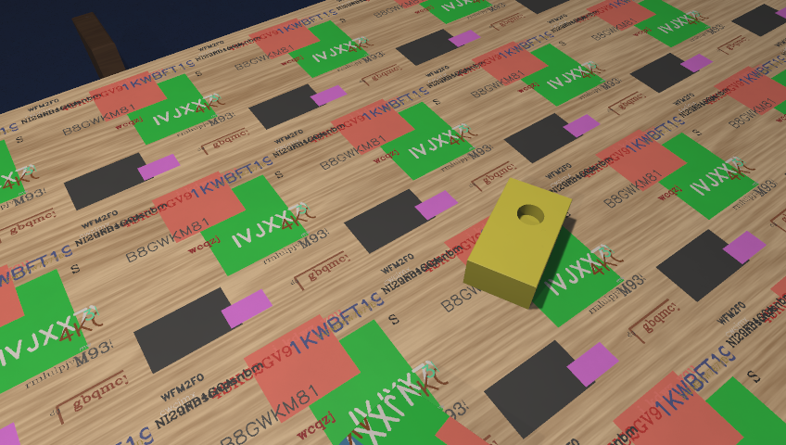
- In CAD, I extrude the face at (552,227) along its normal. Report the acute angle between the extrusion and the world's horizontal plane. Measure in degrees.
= 90
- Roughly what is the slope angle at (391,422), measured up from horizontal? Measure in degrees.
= 20
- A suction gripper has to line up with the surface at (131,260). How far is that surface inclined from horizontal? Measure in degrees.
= 0
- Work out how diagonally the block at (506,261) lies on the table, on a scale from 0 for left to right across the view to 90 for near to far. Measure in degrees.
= 63
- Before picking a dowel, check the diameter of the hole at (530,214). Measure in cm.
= 2.1
